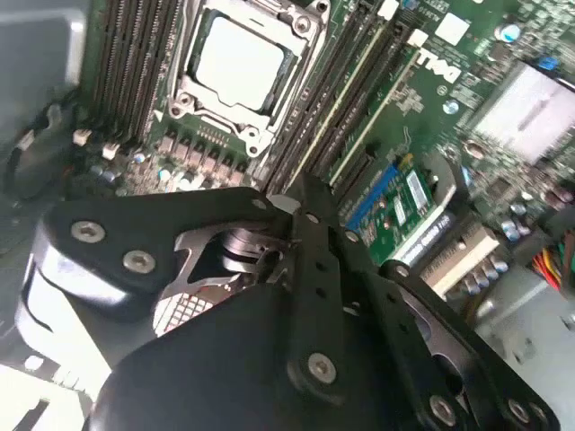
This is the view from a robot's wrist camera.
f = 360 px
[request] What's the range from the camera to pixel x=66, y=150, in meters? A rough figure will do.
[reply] 0.25 meters
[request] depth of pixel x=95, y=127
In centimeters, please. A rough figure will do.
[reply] 24 centimeters
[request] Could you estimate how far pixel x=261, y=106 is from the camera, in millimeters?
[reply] 217 millimeters
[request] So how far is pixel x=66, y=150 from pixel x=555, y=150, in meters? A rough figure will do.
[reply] 0.32 meters
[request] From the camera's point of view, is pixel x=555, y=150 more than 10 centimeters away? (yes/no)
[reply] Yes
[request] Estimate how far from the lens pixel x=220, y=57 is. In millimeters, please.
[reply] 203 millimeters
